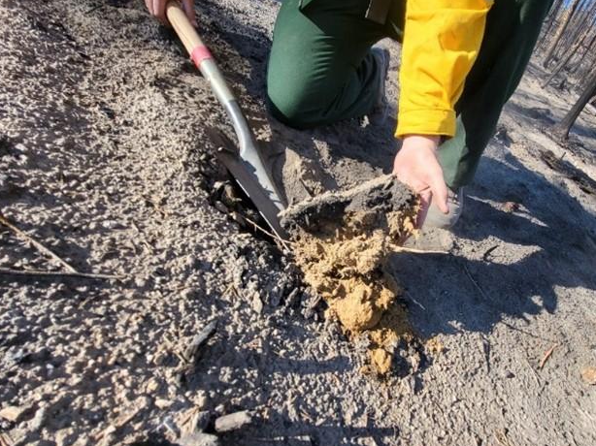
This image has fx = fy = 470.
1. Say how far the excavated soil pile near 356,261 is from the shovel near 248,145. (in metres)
0.361 m
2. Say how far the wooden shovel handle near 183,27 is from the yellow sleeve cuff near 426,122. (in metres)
0.569 m
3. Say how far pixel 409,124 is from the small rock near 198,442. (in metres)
0.588 m
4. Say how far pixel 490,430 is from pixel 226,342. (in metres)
0.477 m
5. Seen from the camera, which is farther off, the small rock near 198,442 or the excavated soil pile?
the excavated soil pile
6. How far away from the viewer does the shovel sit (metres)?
0.967 m
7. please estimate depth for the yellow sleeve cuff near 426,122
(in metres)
0.808 m
